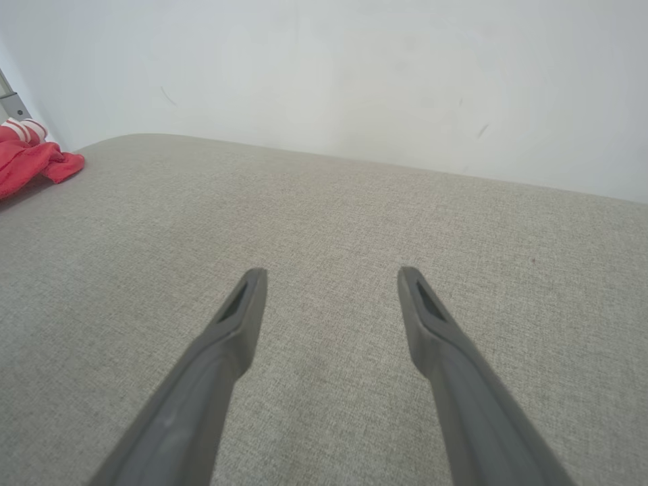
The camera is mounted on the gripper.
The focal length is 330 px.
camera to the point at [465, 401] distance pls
6.3 cm
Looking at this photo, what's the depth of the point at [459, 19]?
36.3 cm
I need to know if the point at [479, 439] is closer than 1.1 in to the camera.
No
